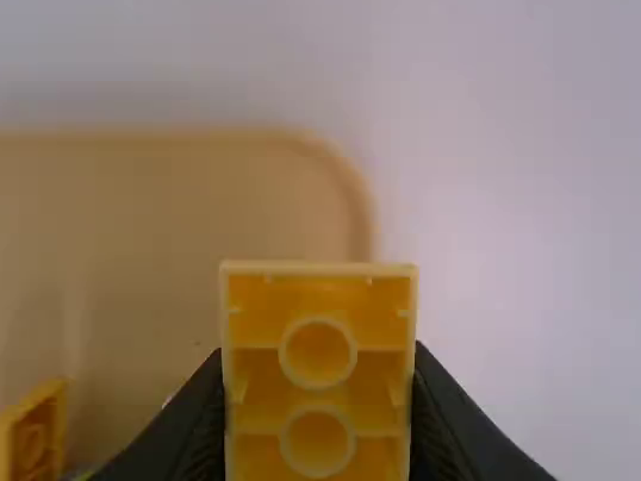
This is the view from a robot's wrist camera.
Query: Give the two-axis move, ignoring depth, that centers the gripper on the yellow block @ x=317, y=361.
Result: 0.0cm to the left and 1.1cm up
